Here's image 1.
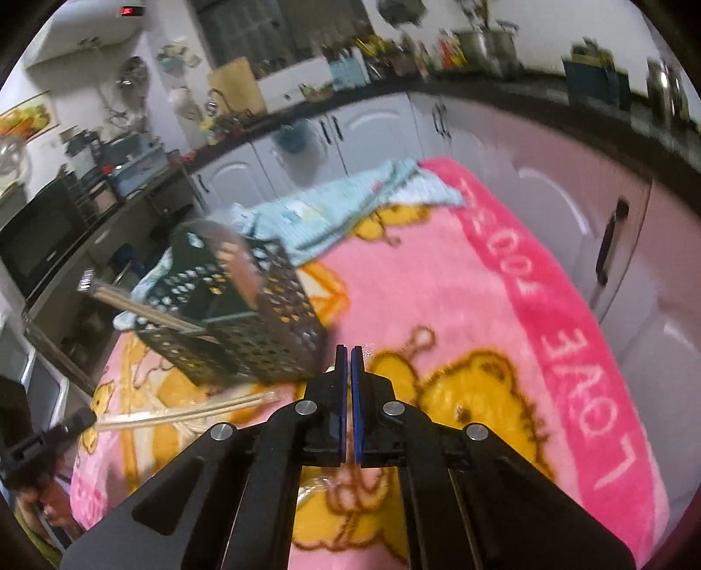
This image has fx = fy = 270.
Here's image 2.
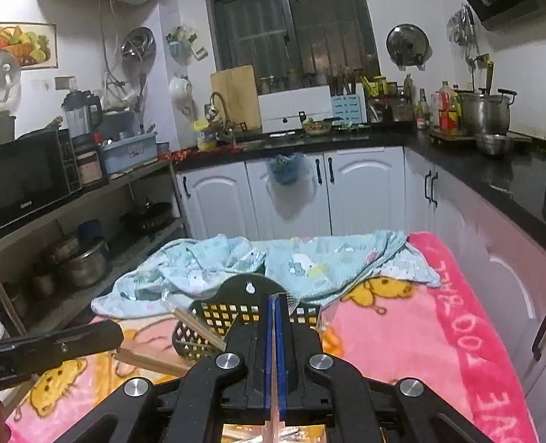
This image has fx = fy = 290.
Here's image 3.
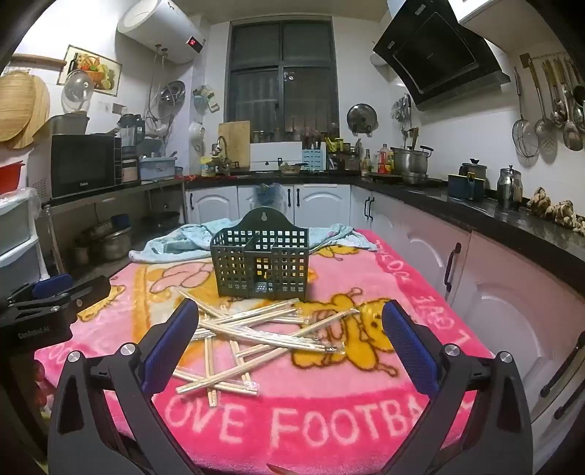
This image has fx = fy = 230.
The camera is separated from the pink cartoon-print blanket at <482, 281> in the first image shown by 26.5cm.
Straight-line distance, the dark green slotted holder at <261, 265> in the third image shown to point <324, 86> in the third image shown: 221.8cm.
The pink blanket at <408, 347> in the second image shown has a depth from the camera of 37.2cm.
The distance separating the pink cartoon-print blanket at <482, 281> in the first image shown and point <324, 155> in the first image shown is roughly 120.9cm.
